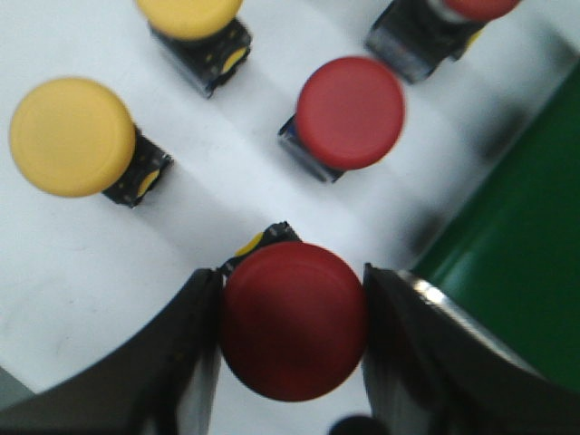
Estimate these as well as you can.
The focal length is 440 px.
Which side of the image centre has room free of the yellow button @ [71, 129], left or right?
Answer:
right
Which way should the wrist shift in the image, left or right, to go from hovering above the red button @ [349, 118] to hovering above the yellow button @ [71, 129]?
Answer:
left
